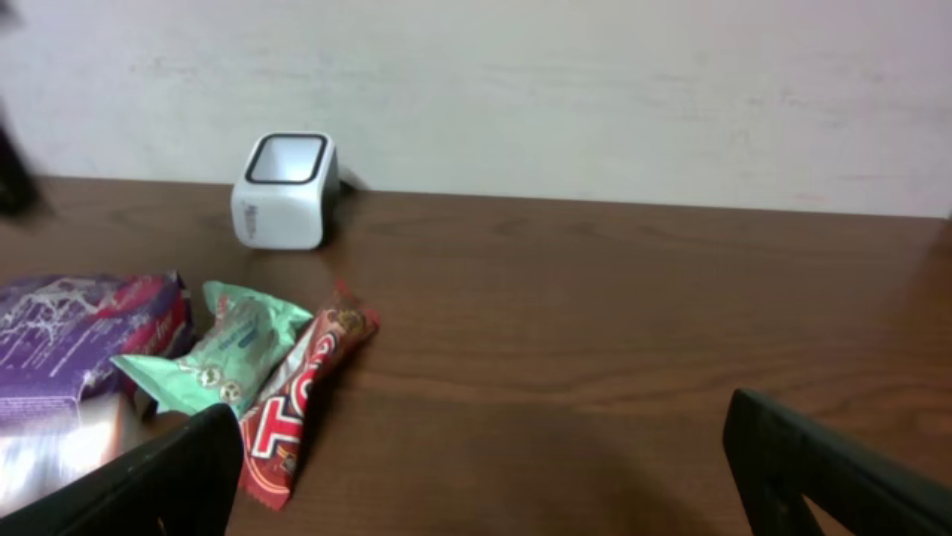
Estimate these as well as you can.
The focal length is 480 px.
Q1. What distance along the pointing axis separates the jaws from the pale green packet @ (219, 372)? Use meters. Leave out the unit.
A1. 0.158

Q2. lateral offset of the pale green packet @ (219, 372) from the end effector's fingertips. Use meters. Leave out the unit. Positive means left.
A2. 0.149

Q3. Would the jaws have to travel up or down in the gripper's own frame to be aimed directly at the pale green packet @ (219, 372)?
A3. down

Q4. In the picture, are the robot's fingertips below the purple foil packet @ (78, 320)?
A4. yes

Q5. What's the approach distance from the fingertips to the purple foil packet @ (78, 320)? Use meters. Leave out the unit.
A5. 0.177

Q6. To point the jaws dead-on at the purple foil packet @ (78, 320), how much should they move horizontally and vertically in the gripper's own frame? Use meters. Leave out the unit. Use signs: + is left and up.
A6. 0.241, -0.080

